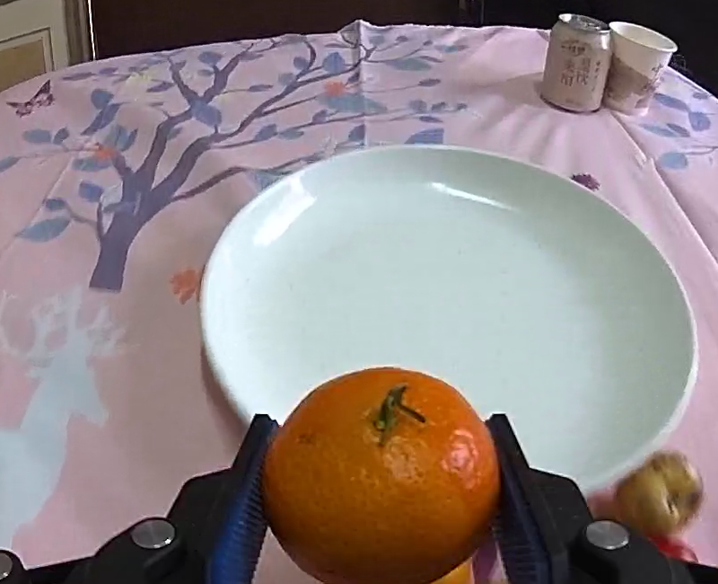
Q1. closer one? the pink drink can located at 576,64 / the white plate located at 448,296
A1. white plate

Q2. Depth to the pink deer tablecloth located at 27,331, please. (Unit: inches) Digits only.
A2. 10.9

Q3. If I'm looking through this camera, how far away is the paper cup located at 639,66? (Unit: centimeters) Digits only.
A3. 46.3

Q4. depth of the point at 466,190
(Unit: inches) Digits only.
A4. 14.1

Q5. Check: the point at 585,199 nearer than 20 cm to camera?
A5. no

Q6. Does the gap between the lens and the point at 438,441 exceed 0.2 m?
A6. no

